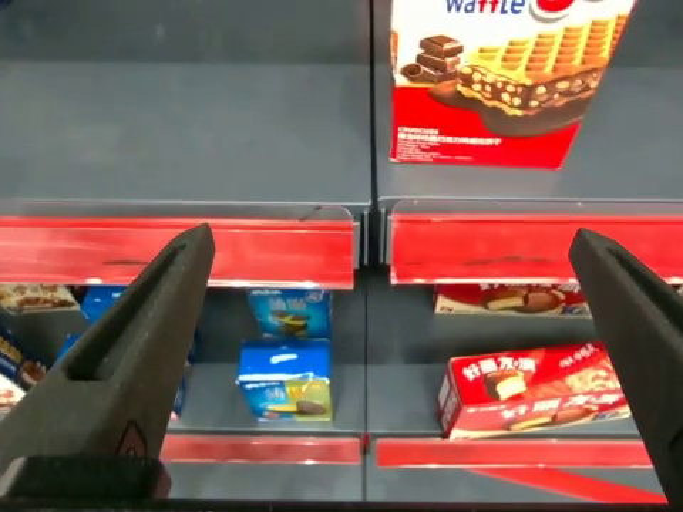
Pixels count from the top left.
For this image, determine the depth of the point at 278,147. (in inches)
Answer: Approximately 11.2 in.
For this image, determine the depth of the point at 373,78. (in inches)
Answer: Approximately 13.0 in.
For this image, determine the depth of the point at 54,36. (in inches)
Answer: Approximately 14.4 in.
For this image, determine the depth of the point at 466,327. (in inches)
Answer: Approximately 25.9 in.
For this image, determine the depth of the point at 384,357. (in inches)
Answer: Approximately 25.2 in.
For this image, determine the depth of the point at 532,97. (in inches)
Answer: Approximately 9.2 in.
